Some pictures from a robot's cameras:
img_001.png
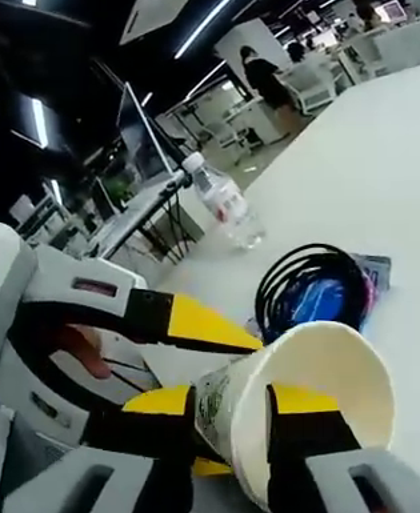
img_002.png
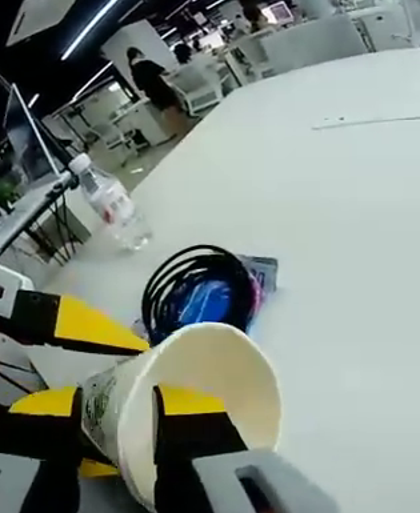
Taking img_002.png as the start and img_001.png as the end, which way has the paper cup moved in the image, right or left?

right

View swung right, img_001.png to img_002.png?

yes

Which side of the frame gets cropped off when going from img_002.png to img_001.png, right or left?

right

